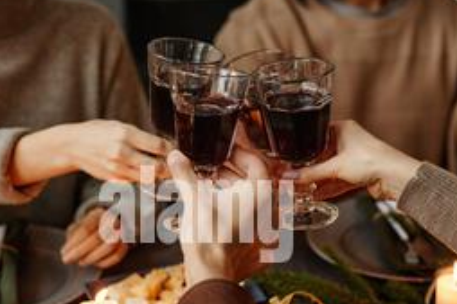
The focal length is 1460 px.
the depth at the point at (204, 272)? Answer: 1.36 metres.
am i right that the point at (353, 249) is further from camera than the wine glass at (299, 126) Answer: Yes.
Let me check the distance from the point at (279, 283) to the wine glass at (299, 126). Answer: 0.26 metres.
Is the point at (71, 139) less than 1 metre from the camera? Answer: No.
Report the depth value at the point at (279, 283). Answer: 1.72 metres.
